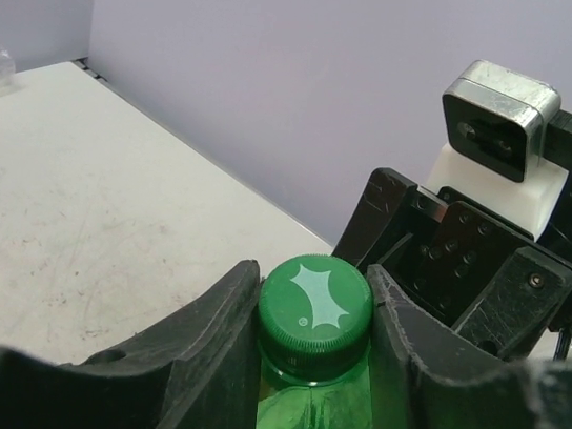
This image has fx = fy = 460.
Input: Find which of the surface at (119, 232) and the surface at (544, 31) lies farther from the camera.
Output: The surface at (119, 232)
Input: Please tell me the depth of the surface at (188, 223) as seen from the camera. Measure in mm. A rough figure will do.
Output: 688 millimeters
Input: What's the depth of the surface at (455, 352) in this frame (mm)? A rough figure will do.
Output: 74 millimeters
